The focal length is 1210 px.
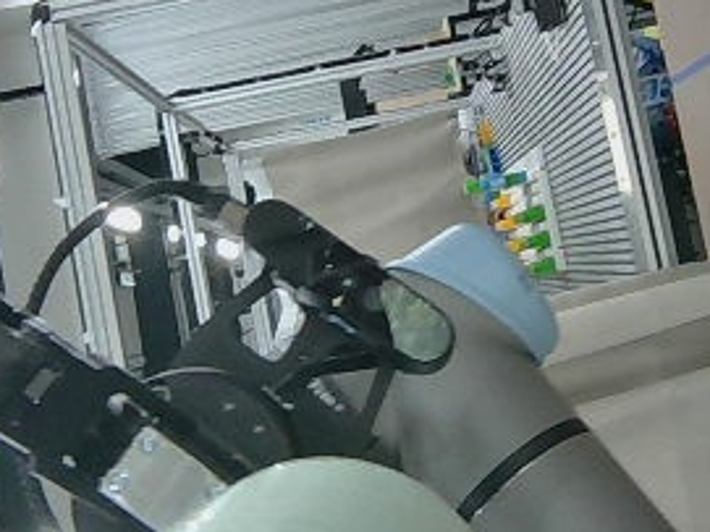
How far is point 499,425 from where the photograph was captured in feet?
1.653

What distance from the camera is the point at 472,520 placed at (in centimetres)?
50.3

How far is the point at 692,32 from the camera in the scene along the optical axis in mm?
1316

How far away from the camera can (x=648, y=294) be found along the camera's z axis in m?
2.054

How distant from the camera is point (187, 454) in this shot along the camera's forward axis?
36.5cm

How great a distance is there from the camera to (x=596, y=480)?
499 millimetres

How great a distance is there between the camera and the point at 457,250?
22.63 inches

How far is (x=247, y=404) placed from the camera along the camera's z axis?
39.4cm
